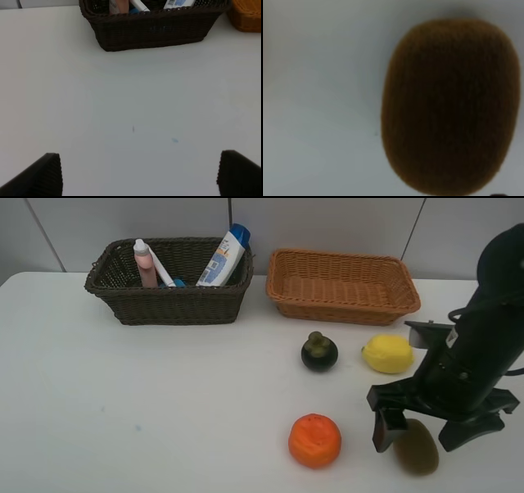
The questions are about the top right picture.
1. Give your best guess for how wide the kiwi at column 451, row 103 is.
5.6 cm
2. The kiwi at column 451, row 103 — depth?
13.2 cm
